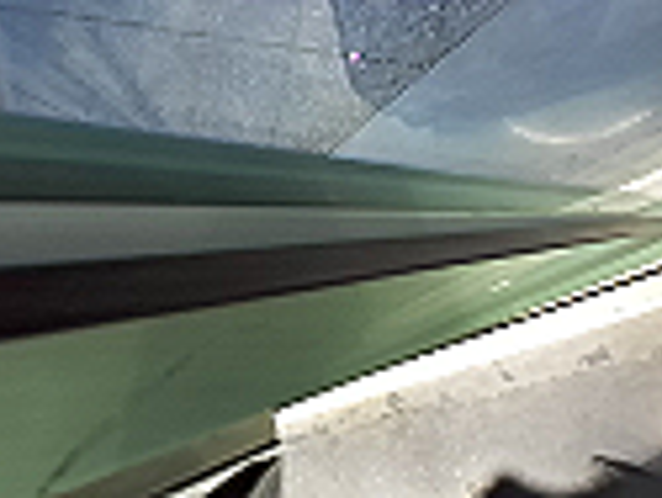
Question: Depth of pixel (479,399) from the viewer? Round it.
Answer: 112 centimeters

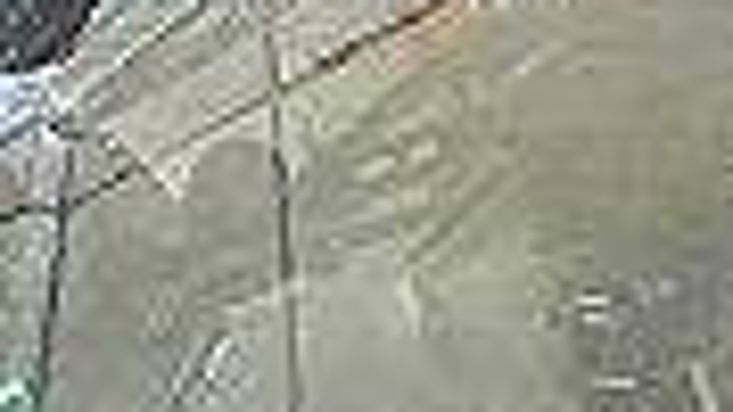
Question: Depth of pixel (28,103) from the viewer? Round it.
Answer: 125 centimeters

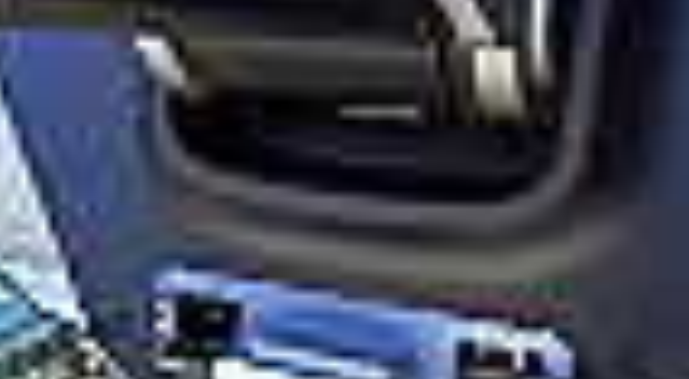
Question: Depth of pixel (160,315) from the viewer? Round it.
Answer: 50 centimeters

